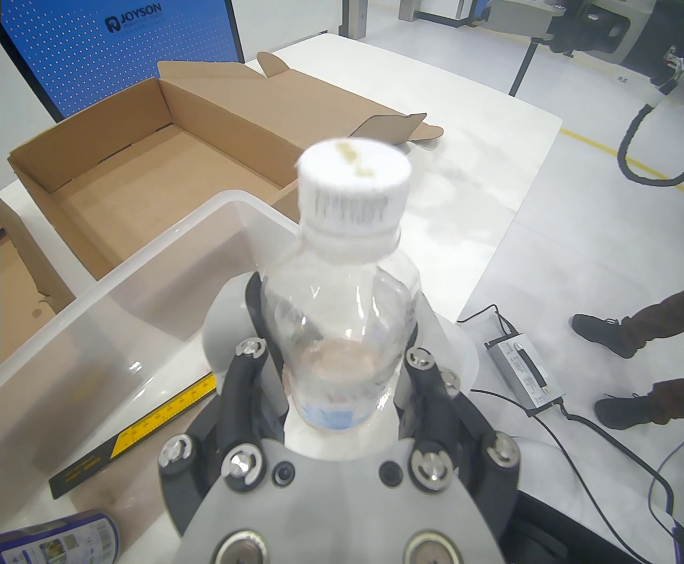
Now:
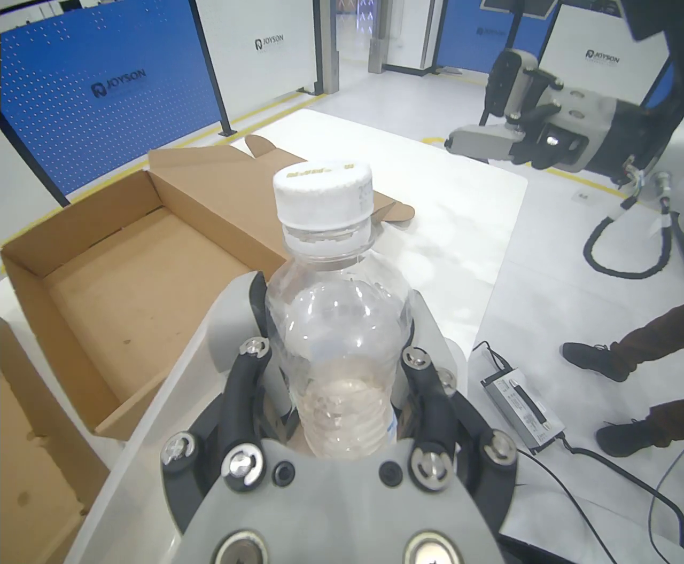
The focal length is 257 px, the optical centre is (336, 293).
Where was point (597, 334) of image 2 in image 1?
[610, 309]
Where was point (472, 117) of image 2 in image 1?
[508, 76]
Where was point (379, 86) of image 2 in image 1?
[409, 33]
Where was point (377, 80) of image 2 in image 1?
[408, 28]
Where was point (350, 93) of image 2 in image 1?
[378, 38]
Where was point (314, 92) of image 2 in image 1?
[338, 34]
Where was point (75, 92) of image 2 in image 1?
[89, 25]
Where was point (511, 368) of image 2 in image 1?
[517, 333]
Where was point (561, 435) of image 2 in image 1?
[559, 400]
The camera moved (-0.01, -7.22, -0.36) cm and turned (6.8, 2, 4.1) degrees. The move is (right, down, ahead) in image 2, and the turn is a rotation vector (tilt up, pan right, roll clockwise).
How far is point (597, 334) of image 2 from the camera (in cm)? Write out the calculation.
In image 1: (610, 309)
Lens distortion: too large to triangulate
Depth ≈ 111.8 cm
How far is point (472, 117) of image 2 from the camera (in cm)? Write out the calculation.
In image 1: (508, 76)
Lens distortion: too large to triangulate
Depth ≈ 264.4 cm
